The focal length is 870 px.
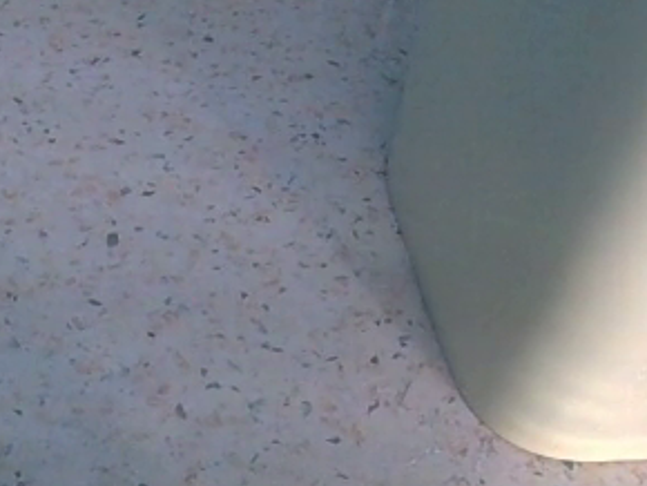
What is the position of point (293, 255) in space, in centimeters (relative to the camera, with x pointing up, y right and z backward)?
(-0.3, -0.9, -23.8)

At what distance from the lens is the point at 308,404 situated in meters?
0.203

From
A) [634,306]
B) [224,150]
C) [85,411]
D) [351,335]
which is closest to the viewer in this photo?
[634,306]

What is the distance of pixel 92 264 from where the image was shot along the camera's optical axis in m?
0.224

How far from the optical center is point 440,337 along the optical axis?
223mm

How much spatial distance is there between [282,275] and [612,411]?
0.292 feet

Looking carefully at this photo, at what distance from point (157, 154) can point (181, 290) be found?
0.056 m

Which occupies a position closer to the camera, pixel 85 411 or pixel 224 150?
pixel 85 411

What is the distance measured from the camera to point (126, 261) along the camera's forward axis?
226mm

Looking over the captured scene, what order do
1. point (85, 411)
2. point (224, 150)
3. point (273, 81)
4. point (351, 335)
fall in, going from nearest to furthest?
point (85, 411)
point (351, 335)
point (224, 150)
point (273, 81)

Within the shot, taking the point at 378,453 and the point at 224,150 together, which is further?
the point at 224,150

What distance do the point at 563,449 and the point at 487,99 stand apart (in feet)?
0.262

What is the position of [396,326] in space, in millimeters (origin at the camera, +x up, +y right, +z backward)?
(-22, 18, -225)

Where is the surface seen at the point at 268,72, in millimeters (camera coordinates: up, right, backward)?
(58, -19, -300)

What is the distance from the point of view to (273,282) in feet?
0.755

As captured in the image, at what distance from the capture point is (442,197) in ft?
0.722

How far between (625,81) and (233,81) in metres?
0.169

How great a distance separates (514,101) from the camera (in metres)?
0.183

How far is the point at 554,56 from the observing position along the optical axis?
0.547 feet

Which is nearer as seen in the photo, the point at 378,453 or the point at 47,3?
the point at 378,453

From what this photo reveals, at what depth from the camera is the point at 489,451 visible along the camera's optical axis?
203 millimetres

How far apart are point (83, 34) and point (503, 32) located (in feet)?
0.556

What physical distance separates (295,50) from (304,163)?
2.50 inches
